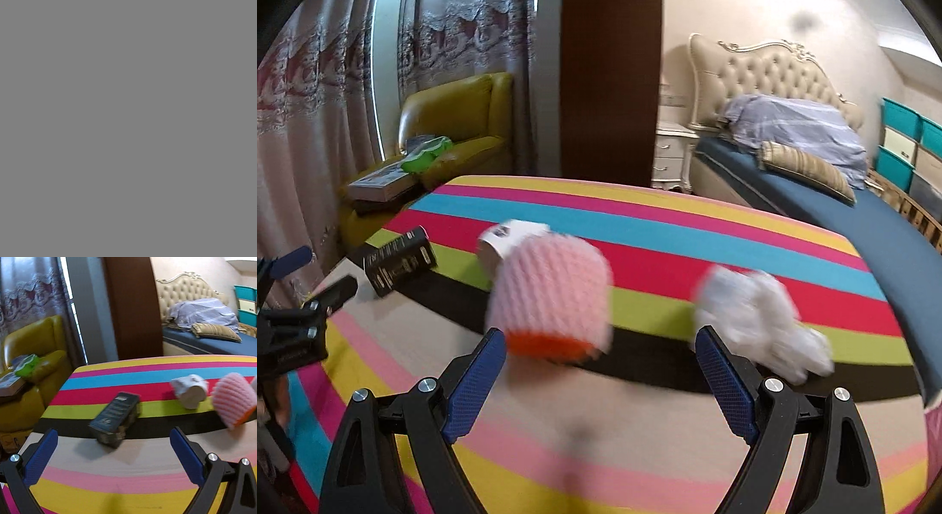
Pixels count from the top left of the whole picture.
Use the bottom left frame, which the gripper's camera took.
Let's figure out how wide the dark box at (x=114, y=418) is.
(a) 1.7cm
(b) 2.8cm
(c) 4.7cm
(c) 4.7cm
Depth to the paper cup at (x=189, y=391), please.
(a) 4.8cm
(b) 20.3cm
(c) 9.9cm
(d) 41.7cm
(b) 20.3cm
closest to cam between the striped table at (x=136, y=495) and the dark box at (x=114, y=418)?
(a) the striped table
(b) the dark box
(a) the striped table
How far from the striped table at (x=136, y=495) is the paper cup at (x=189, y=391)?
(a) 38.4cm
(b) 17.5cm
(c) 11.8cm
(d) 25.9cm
(b) 17.5cm
